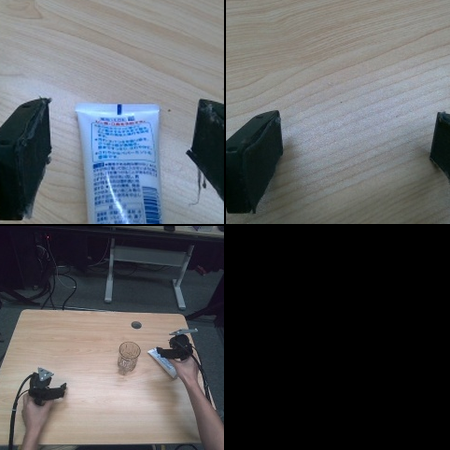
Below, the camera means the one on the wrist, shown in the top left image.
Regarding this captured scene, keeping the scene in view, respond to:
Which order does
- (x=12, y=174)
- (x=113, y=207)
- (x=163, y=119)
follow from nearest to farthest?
(x=12, y=174)
(x=113, y=207)
(x=163, y=119)

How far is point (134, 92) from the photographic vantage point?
209mm

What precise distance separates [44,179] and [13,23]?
0.479ft

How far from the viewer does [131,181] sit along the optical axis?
15.0 centimetres

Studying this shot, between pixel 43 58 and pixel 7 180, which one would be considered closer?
pixel 7 180

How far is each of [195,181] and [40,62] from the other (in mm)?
151

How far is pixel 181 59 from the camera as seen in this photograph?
0.23 meters

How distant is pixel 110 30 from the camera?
0.24 metres

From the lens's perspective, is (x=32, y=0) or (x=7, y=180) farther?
(x=32, y=0)

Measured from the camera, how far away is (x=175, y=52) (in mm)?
230

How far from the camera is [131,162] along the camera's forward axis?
0.519ft

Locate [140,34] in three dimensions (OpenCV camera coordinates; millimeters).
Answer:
(26, -71, 236)

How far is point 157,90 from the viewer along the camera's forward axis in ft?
0.69

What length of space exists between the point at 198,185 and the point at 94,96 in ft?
0.33

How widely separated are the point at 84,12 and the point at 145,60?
3.01 inches

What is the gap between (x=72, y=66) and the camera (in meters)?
0.22

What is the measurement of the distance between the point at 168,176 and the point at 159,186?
26 mm

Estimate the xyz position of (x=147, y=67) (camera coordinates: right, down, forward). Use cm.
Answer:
(3.0, -3.7, 22.1)

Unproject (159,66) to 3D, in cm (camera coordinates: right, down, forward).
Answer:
(4.0, -3.9, 22.2)

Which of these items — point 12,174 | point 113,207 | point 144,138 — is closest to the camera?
point 12,174

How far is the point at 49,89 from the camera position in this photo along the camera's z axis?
20.5 cm

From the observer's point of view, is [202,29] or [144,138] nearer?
[144,138]

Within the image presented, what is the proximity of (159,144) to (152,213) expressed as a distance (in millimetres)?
60
